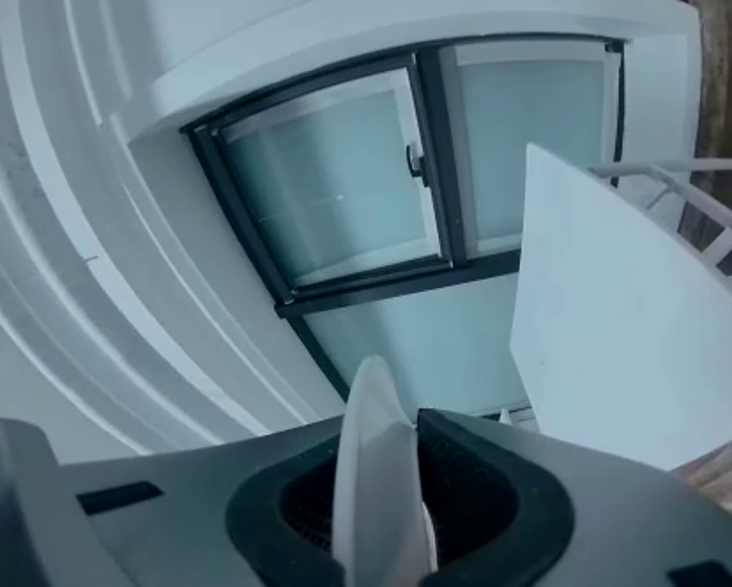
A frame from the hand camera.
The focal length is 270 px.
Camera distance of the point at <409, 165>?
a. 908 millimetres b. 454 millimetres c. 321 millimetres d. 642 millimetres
a
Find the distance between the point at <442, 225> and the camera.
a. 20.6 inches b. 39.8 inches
b
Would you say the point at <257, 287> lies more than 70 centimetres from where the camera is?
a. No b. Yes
b
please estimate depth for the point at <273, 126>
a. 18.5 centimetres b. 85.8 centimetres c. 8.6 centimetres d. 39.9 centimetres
b
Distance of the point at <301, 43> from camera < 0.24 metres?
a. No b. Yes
a
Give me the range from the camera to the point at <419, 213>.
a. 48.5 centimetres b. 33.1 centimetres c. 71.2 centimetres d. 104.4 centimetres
d
